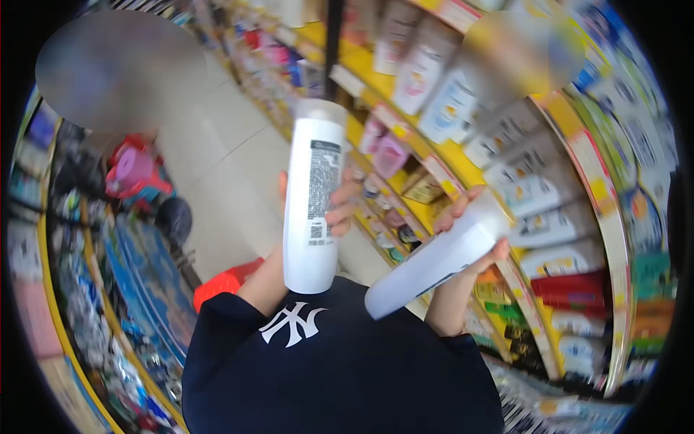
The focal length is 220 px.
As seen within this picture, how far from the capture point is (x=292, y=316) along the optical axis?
9.59 inches

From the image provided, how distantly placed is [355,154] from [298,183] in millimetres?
511

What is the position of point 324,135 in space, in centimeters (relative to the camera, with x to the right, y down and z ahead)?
(-2.1, -9.1, 22.0)

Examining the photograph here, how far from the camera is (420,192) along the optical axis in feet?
1.90

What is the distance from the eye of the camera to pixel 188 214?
1.25m

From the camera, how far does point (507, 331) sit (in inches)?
23.52

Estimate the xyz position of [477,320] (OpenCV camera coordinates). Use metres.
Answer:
(0.521, 0.384, 0.692)

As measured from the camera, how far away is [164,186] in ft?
4.35

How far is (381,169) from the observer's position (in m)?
0.63

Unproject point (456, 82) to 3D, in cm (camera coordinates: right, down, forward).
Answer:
(16.8, -20.9, 25.2)

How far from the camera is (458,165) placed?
39.1 centimetres

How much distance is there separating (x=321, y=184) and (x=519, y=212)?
0.34 metres

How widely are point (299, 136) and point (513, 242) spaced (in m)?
0.42

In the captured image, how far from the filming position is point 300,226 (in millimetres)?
223

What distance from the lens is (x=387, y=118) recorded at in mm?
421
